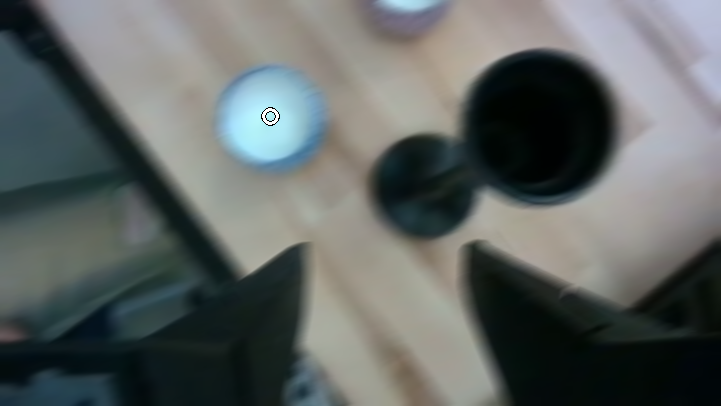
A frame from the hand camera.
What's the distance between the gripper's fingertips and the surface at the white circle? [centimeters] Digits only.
14.0

